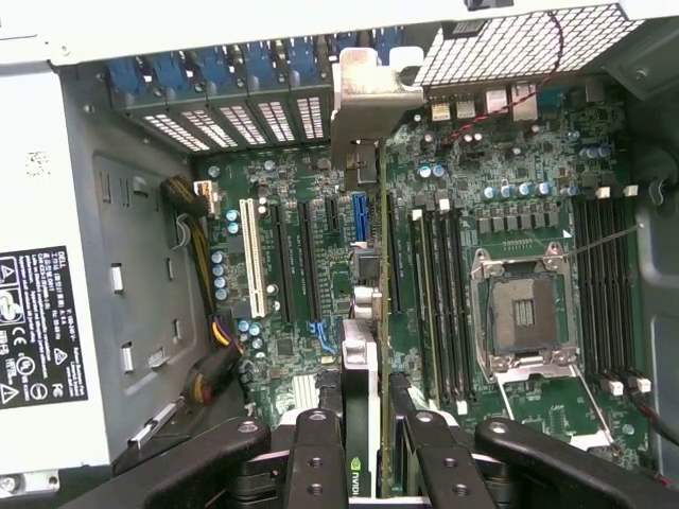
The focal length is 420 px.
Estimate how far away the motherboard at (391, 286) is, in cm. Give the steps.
Real size ≈ 31.8 cm
Edge pixels: (216, 295), (635, 275)
Size in pixels = √((635 - 216)² + (295 - 275)²) = 419 px
Depth = focal length · real size / size in pixels = 420 · 31.8 / 419 = 31.9 cm
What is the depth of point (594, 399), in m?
0.320
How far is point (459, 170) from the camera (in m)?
0.313
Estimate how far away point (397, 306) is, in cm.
31.5
